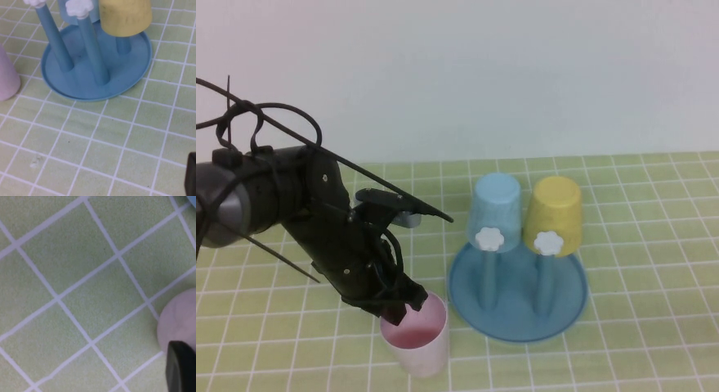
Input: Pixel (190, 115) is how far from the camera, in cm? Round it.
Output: 36
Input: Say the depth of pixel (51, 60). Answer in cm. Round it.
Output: 46
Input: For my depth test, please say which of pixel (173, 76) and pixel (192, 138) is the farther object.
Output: pixel (173, 76)
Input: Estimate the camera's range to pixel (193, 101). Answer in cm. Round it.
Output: 37
